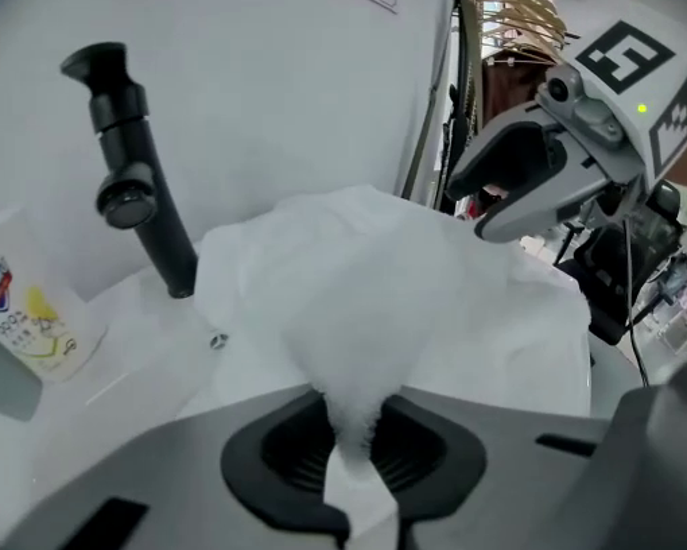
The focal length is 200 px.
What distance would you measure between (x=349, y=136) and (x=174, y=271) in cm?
33.8

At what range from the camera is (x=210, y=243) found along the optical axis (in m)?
0.177

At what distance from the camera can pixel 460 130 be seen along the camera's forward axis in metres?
0.377

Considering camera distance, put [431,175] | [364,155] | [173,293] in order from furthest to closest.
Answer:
[431,175], [364,155], [173,293]

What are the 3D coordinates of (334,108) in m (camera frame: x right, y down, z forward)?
(-0.014, -0.269, 0.276)

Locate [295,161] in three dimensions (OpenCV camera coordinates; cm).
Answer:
(-7.3, -17.5, 28.5)

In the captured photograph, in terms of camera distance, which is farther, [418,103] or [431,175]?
[431,175]

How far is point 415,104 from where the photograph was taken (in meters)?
0.374

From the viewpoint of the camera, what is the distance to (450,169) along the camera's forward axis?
45.3cm

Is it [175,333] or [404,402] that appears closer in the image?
[404,402]

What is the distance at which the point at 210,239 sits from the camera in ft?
0.585

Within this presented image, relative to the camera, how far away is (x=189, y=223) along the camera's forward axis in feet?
0.730

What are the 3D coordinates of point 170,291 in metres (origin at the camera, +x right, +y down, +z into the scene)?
(-0.170, 0.015, 0.164)

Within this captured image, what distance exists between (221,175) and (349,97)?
0.243 metres

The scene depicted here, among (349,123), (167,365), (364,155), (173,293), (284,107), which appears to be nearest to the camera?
(167,365)

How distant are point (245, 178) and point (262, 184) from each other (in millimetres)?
25

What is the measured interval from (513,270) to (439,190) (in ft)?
1.232

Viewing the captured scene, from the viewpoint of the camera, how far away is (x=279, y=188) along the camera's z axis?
289mm

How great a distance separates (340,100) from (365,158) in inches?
4.83

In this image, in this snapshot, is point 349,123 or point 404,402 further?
point 349,123

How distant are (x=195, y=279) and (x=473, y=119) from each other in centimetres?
56.9

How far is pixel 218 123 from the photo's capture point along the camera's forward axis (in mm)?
189

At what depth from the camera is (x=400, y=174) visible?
46.9 centimetres
